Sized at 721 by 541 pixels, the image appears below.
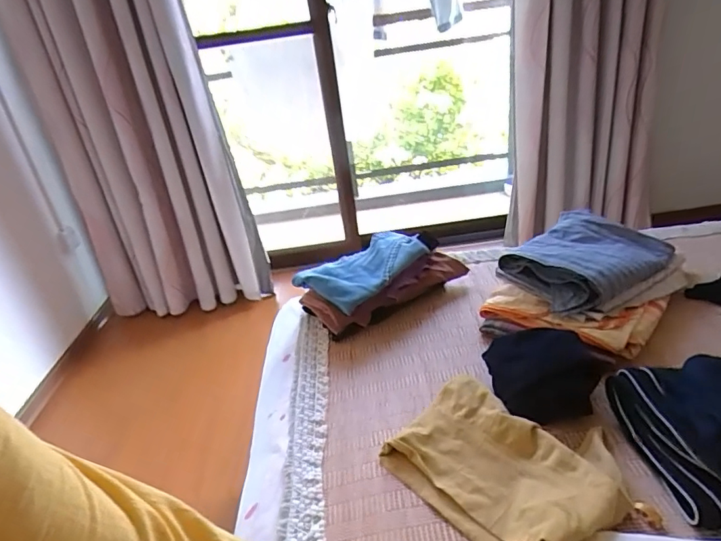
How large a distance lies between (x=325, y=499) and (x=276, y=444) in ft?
0.518

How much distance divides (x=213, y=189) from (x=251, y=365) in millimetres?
768

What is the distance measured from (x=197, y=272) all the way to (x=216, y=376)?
47.8cm

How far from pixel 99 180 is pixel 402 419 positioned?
1.910 meters

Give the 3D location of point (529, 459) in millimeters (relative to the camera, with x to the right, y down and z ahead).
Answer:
(213, 239, 612)

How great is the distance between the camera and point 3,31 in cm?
190.5

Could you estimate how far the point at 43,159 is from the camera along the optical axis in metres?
2.078

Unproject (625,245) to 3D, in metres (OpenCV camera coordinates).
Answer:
(0.509, -0.049, 0.933)

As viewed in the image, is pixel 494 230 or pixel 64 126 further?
pixel 494 230

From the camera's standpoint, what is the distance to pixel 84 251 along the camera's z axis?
7.152 feet

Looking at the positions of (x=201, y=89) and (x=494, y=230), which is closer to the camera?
(x=201, y=89)

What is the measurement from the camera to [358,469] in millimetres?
660

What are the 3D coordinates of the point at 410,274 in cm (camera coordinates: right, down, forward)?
(10.0, 0.7, 97.9)

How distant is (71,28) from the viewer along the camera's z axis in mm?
1882

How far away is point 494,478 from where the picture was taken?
60.7cm

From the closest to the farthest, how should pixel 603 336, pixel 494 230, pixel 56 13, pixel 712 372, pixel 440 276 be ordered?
pixel 712 372 < pixel 603 336 < pixel 440 276 < pixel 56 13 < pixel 494 230

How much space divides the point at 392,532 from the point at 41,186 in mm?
2177

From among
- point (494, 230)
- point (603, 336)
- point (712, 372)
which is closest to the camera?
point (712, 372)

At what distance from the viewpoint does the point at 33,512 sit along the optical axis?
0.188 meters

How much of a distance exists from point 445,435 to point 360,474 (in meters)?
0.128

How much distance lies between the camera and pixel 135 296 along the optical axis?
2253 mm

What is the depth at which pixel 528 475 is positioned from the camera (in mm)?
593

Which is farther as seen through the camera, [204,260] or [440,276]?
[204,260]
